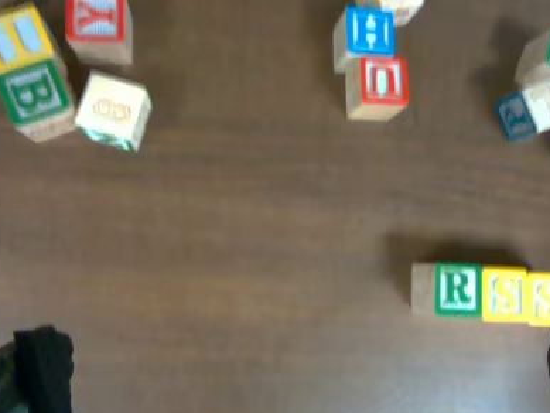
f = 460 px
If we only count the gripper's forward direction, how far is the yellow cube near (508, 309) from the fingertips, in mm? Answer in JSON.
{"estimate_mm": 139}
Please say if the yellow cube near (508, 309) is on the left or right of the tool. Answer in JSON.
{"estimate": "right"}
